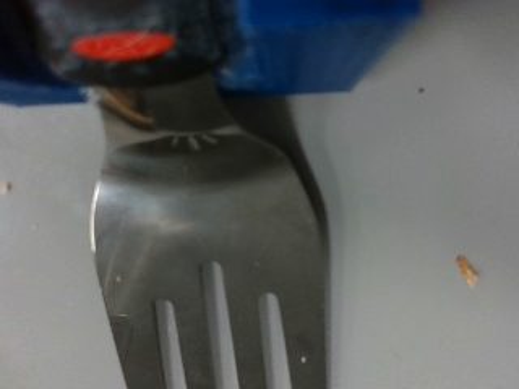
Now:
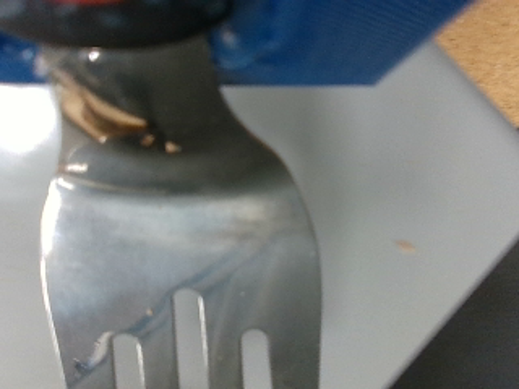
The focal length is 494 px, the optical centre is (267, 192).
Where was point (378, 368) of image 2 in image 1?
out of view
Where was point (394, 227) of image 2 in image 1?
[452, 231]
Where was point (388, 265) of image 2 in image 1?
[425, 298]
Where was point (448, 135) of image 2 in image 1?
out of view
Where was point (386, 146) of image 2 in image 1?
[468, 59]
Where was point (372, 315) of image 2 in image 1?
[378, 376]
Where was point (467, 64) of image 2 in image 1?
out of view
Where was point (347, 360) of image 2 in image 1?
out of view
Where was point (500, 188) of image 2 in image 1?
out of view
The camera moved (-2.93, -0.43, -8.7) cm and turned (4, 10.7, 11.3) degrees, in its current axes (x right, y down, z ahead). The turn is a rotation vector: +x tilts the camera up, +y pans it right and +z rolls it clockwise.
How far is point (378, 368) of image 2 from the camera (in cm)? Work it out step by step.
Match in image 1: out of view, so can't triangulate
Depth ≈ 20.5 cm
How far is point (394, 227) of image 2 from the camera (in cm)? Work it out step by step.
Match in image 1: (452, 231)
Lens distortion: small
With the camera's turn undone = (452, 231) rotated by (-4, -10.7, -11.3) degrees = (361, 236)
Parallax in x = 361 - 394 = -33 px
Pixels from centre = 361 - 267 = 94 px
Depth = (focal length * move right - pixels from centre * move ahead) / parallax = (494 * (-2.93) - 94 * (-8.7)) / (-33) = (-1447.42 - (-817.8)) / (-33) = -629.62 / (-33) = 19.1 cm
